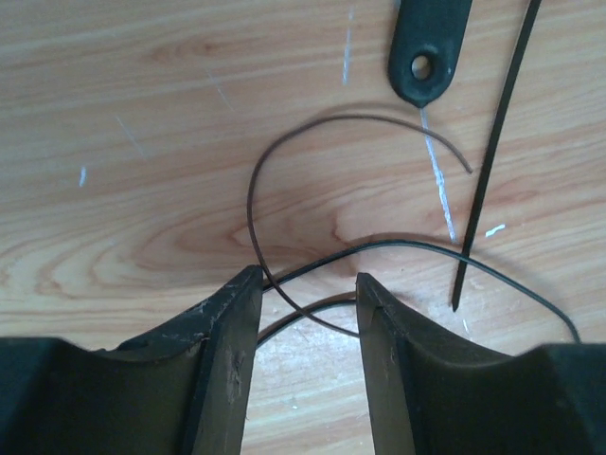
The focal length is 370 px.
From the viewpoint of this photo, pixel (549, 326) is 18 cm away.
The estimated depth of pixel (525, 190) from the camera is 16 cm.
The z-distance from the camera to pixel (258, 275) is 14 cm.
